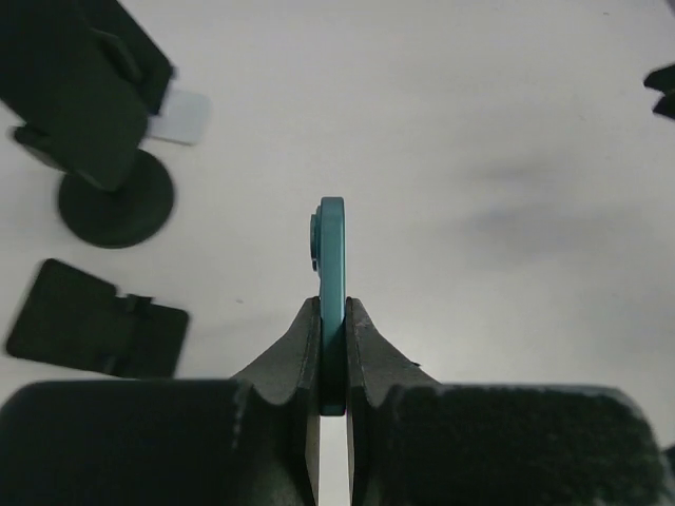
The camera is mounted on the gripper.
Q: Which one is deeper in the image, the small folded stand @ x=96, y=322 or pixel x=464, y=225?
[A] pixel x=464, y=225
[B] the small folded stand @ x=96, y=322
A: A
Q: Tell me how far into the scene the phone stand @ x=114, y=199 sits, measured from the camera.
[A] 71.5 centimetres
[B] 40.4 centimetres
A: B
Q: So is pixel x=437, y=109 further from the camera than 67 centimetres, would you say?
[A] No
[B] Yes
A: A
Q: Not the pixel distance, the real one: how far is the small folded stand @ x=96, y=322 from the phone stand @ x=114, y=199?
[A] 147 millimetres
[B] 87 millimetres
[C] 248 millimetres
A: A
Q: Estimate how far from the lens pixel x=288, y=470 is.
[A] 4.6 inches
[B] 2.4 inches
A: B
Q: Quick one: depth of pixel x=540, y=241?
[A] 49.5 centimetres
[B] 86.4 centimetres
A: A
